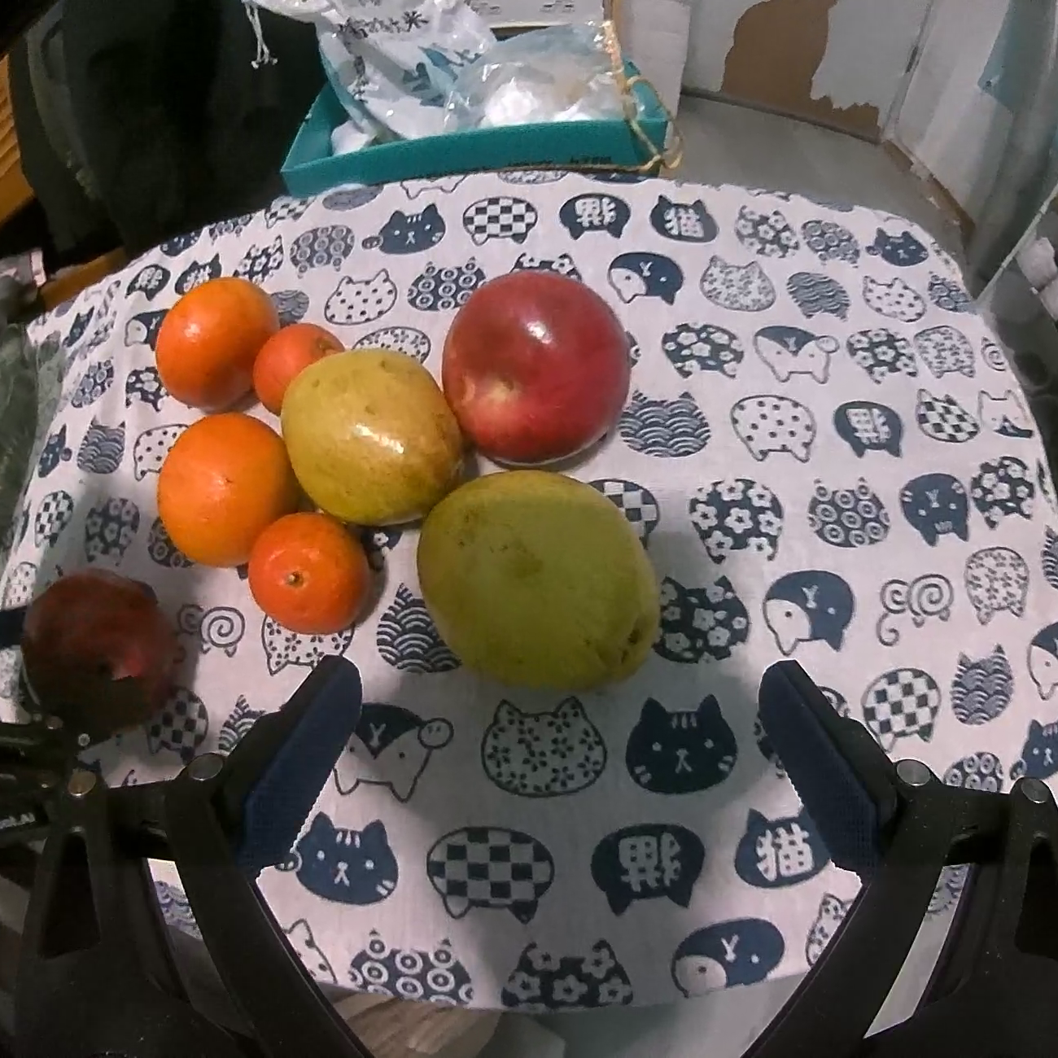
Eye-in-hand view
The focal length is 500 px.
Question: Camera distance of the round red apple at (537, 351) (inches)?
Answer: The round red apple at (537, 351) sits about 6.1 in away.

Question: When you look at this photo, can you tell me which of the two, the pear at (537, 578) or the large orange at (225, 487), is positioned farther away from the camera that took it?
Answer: The large orange is further.

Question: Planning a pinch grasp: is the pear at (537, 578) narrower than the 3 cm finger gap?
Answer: no

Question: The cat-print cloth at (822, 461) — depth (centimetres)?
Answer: It's about 20.6 cm away.

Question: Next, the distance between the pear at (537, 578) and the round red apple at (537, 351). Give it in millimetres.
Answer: 75 mm

